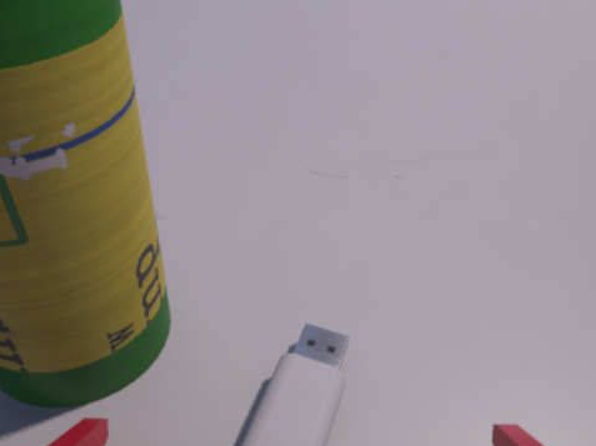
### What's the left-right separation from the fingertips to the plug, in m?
To be in line with the plug, the fingertips should slide 0.003 m to the left.

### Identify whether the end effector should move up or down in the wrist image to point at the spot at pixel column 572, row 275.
To face the spot at pixel column 572, row 275 head-on, the arm should shift in its camera frame up.

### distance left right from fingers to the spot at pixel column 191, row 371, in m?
To be in line with the spot at pixel column 191, row 371, the fingertips should slide 0.027 m to the left.

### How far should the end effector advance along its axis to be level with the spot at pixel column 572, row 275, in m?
Along where the gripper points, the separation between its tips and the spot at pixel column 572, row 275 is 0.057 m.

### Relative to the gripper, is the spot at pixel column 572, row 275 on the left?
No.

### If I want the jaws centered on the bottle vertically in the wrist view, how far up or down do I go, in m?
In the tool frame, the up-or-down offset from the tool line to the bottle is 0.058 m up.

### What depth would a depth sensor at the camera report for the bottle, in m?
In camera coordinates, the bottle has a depth of 0.078 m.

